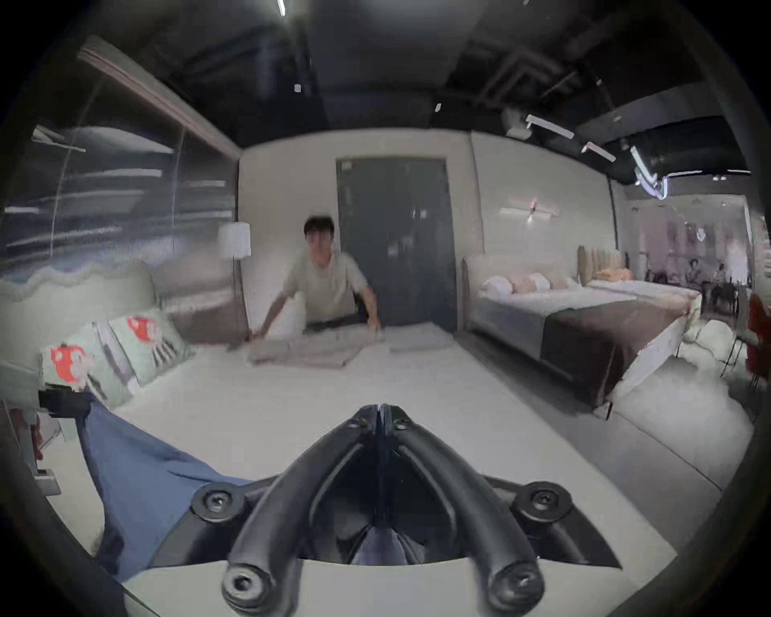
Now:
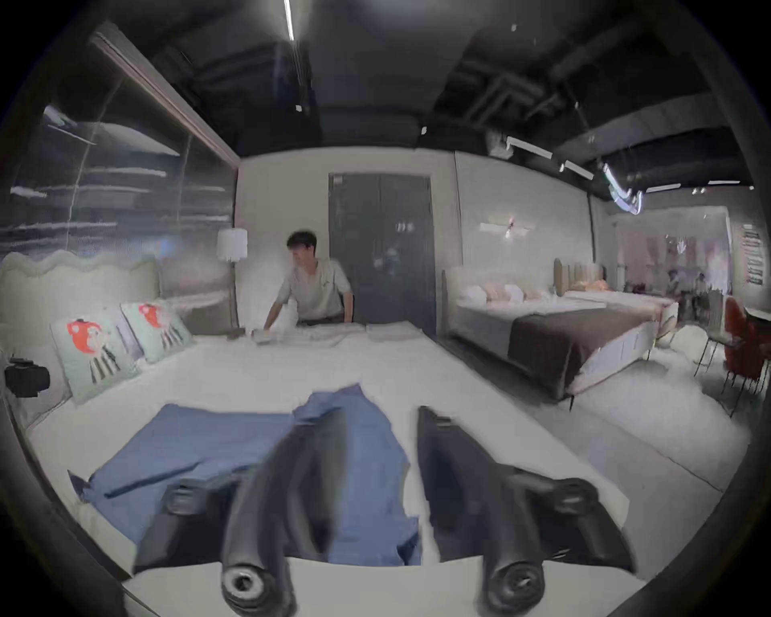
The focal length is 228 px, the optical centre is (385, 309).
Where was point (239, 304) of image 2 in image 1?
[247, 303]
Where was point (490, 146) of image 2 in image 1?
[507, 125]
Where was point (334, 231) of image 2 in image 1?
[344, 220]
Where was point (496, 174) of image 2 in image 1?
[515, 155]
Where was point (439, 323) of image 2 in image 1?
[461, 317]
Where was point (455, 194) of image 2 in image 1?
[474, 177]
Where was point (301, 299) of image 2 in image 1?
[310, 297]
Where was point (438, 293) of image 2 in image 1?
[458, 283]
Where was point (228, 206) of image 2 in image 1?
[230, 201]
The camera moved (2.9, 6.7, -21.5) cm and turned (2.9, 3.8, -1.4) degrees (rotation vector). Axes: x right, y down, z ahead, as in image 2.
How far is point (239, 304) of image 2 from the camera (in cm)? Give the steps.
Same point in image 1: (247, 303)
Lens distortion: too large to triangulate
Depth ≈ 273.1 cm
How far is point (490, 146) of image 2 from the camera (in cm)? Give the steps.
Same point in image 1: (507, 125)
Lens distortion: too large to triangulate
Depth ≈ 295.2 cm
